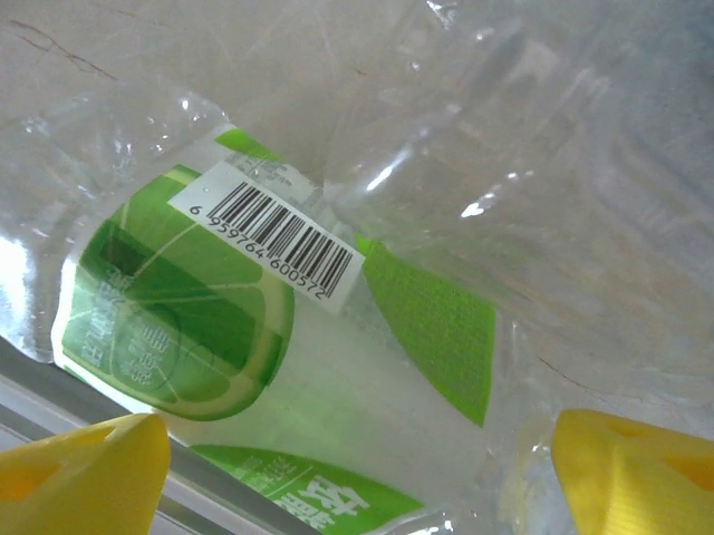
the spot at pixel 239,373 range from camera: 7.4cm
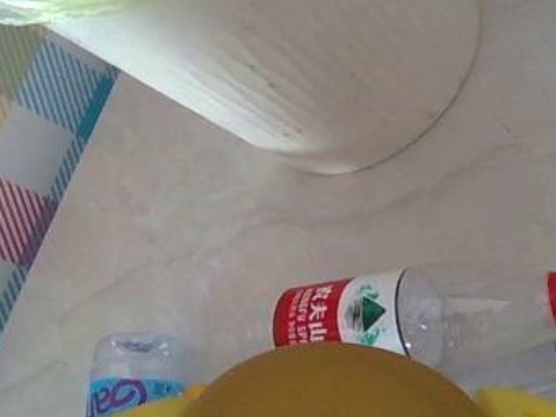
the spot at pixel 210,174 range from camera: 61.7cm
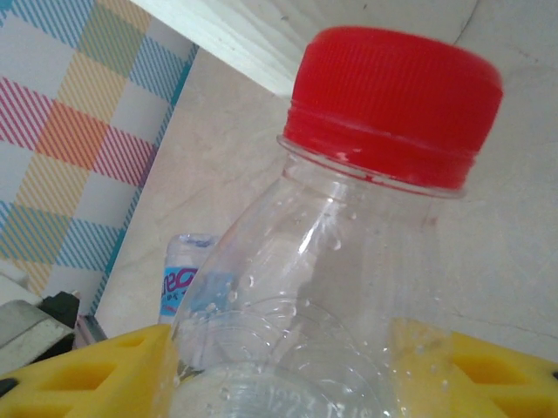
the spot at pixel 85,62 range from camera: 55.3cm
